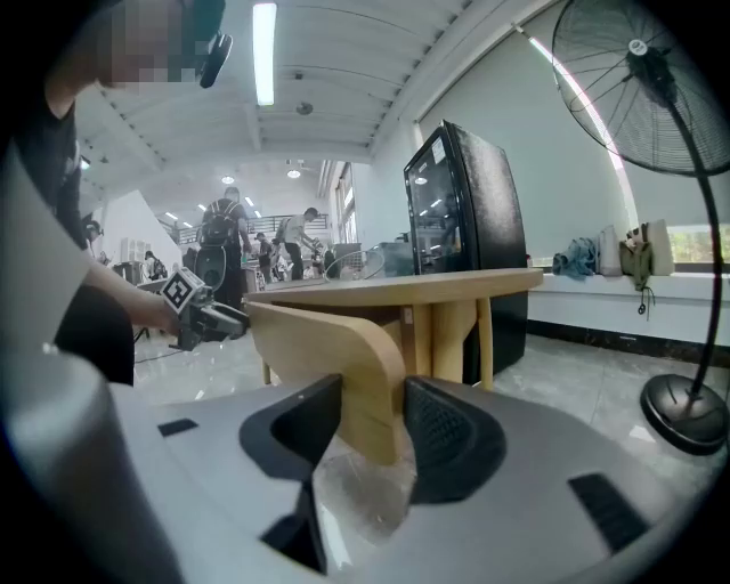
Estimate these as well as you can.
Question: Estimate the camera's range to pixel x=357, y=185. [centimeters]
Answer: Seen from the camera, pixel x=357, y=185 lies at a depth of 368cm.

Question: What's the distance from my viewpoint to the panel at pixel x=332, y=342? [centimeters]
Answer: The panel at pixel x=332, y=342 appears at a camera distance of 11cm.

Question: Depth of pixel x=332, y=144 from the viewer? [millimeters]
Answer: Pixel x=332, y=144 appears at a camera distance of 2468mm.

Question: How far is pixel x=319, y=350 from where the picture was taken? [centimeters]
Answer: The camera is separated from pixel x=319, y=350 by 11cm.

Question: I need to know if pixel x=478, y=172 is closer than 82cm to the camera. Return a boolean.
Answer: true

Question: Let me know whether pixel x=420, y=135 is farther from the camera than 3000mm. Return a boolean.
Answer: false

